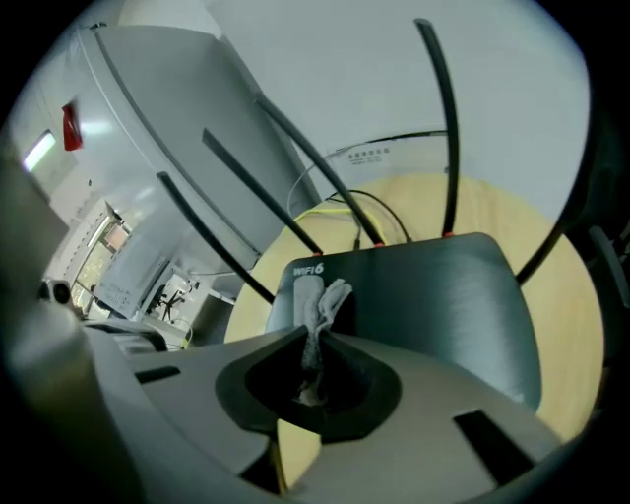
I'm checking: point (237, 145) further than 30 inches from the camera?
nope
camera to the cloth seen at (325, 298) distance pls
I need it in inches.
Looks like 4.5 inches.
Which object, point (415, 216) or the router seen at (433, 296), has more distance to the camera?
Point (415, 216) is further away.
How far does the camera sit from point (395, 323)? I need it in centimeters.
Looks like 10.1 centimeters.
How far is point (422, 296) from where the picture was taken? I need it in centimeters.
About 10.3 centimeters from the camera.
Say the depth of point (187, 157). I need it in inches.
Somewhere near 8.9 inches.
